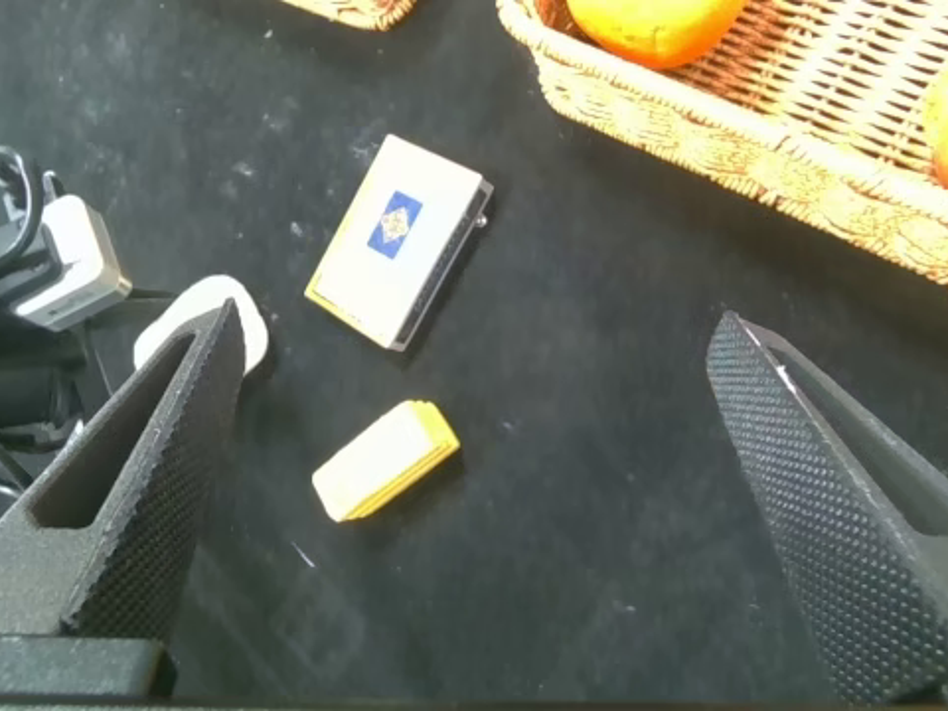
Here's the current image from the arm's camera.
**I'm curious how wide the yellow block located at (x=384, y=461) is. Measure in inches.**
Something like 1.3 inches.

**The length of the yellow block located at (x=384, y=461) is what? Measure in inches.**
2.9 inches.

